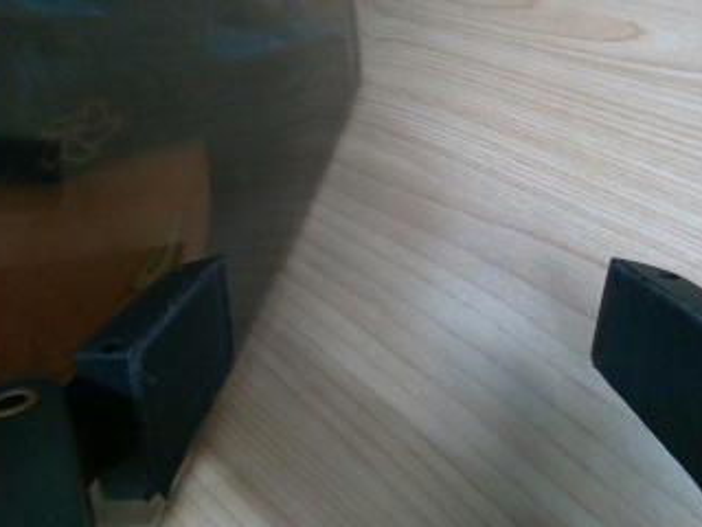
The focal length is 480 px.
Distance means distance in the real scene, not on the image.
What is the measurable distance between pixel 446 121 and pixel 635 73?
6.6cm

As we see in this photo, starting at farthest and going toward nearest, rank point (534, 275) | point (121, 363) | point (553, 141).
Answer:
point (553, 141) > point (534, 275) > point (121, 363)

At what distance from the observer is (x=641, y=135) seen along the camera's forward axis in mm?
146

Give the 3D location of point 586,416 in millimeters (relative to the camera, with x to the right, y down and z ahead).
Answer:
(56, 36, 110)

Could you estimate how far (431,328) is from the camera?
0.129 meters

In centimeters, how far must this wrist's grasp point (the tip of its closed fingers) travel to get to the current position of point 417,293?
2.4

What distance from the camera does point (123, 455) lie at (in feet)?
0.217

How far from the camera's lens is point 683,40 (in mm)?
162

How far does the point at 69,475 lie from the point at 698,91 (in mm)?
190

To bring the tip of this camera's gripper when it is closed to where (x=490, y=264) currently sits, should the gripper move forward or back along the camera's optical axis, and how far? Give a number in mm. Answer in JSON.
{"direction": "forward", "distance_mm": 23}

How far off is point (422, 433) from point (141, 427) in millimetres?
72

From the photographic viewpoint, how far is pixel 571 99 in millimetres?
159

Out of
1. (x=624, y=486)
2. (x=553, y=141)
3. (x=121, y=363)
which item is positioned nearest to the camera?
(x=121, y=363)

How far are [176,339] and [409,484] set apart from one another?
0.068 m

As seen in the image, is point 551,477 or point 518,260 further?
point 518,260

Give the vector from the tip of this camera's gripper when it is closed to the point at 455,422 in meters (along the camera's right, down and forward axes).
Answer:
(0.013, 0.033, 0.004)

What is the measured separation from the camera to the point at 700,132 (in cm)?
14.2

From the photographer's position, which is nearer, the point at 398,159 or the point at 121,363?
the point at 121,363

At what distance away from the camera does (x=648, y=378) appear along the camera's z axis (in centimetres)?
7.9

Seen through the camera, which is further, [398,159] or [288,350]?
[398,159]

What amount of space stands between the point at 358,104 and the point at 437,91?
1.16 inches

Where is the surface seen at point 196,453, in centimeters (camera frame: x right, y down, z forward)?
(-4.0, 5.0, 12.6)

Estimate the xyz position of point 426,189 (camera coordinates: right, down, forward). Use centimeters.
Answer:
(2.4, -2.4, 15.3)

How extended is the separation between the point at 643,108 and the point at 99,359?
16.7 cm

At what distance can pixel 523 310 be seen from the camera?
12.6cm

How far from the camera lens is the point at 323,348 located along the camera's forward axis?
133mm

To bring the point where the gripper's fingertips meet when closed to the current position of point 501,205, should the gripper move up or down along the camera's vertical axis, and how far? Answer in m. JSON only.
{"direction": "up", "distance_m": 0.024}
